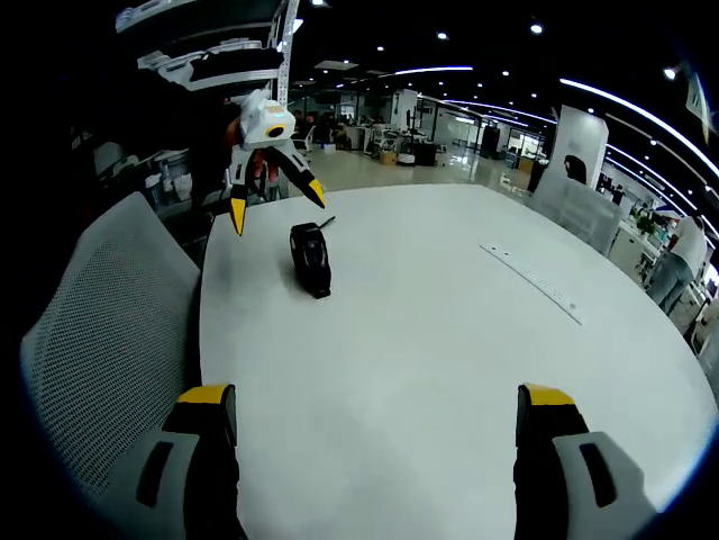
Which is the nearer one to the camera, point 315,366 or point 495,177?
point 315,366

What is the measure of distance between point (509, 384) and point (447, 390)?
0.089m

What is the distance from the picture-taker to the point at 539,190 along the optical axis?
888 mm

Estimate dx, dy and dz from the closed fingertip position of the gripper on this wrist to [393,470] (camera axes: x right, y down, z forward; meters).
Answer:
(0.020, 0.119, 0.041)

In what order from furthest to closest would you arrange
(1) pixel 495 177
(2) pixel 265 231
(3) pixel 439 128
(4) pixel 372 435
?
(3) pixel 439 128
(1) pixel 495 177
(2) pixel 265 231
(4) pixel 372 435

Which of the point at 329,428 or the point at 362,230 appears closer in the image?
the point at 329,428

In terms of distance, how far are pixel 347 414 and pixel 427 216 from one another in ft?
1.820

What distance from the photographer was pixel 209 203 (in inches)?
35.95

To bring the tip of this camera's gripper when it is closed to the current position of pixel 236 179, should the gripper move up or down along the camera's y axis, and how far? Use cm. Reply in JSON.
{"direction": "up", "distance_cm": 19.1}

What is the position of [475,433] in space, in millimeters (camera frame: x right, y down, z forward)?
(115, 168, 195)

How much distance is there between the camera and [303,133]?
4277mm

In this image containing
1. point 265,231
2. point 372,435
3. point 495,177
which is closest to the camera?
point 372,435

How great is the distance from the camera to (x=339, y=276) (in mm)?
394

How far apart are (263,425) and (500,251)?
57.6 cm

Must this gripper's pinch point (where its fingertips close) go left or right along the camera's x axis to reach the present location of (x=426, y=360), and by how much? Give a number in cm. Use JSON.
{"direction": "right", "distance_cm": 6.7}

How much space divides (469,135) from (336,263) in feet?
21.166

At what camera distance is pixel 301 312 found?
1.056 ft

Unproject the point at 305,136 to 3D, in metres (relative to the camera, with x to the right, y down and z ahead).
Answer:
(-1.320, -2.918, 4.246)

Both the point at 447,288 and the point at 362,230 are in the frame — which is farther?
the point at 362,230

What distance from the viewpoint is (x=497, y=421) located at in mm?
203

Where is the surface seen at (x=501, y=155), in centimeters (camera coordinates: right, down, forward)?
(351.9, -317.4, 498.0)

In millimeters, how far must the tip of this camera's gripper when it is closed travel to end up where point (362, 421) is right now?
118

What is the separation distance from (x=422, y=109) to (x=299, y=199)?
242.12 inches

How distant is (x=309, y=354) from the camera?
0.268m

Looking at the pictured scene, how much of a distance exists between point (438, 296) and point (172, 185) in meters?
1.187

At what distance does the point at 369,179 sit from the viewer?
3335mm

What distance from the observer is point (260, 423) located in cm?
19.0
